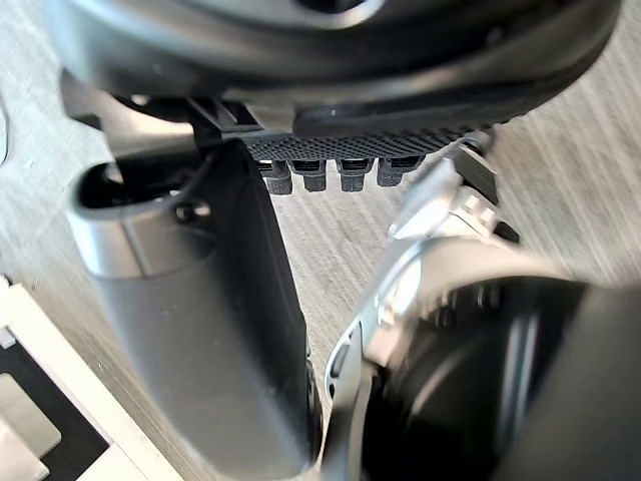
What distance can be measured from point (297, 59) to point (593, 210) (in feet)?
2.101

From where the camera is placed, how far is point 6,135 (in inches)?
31.56

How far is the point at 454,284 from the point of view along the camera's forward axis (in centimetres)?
9.9

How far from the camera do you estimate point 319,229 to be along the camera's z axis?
65.0cm

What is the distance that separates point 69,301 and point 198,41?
1281 millimetres

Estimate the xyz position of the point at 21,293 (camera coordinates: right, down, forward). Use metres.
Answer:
(-1.067, 0.169, 1.045)

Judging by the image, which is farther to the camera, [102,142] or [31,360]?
[31,360]

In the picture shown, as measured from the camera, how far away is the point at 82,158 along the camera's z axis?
757 millimetres

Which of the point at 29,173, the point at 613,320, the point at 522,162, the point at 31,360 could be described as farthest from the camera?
the point at 31,360

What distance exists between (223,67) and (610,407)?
0.334ft

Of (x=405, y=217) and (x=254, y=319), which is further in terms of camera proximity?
(x=405, y=217)

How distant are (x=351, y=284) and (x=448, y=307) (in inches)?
23.31

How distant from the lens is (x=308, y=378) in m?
0.074

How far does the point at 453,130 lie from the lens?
66 millimetres

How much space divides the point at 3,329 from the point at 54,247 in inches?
13.62

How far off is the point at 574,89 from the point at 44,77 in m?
1.077

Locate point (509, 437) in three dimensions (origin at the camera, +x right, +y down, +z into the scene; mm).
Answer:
(40, 42, 66)

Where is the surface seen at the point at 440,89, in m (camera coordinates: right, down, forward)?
(0.018, -0.025, 0.049)

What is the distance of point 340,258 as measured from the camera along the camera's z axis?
0.661 metres

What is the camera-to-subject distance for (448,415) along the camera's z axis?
7.3 cm

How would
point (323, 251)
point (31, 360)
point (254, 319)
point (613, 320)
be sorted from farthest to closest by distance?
1. point (31, 360)
2. point (323, 251)
3. point (613, 320)
4. point (254, 319)

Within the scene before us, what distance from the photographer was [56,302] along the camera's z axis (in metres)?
1.015

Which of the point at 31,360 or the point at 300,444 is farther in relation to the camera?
the point at 31,360
